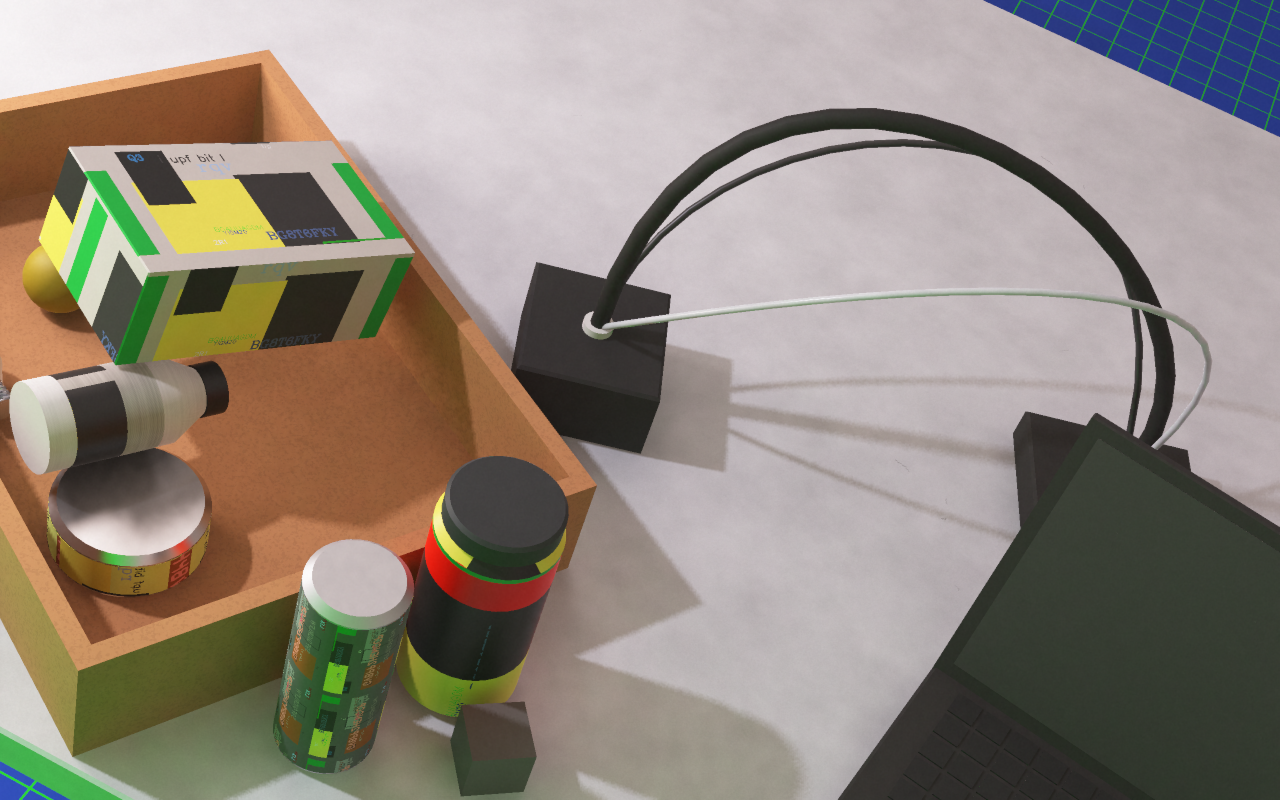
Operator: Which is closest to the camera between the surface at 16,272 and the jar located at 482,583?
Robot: The closer one is the jar located at 482,583.
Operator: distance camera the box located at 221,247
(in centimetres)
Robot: It's roughly 101.6 cm from the lens.
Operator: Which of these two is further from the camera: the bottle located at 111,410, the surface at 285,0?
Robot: The surface at 285,0 is further away.
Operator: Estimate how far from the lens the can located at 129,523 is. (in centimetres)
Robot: I'd say 101.0 cm.
